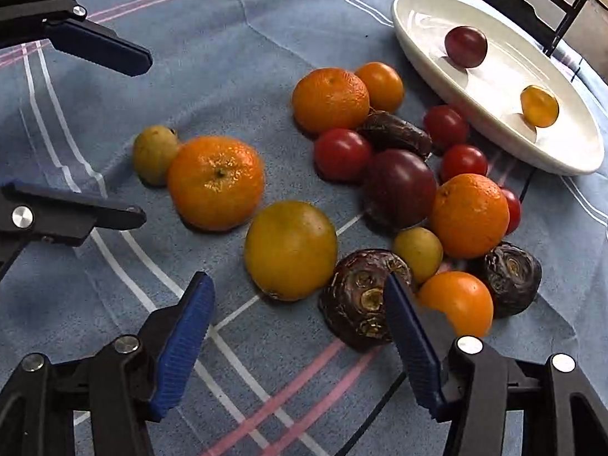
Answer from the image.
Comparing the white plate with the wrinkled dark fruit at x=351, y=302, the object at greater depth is the white plate.
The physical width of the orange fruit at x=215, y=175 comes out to 42 millimetres.
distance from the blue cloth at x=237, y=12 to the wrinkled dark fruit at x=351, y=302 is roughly 233 millimetres
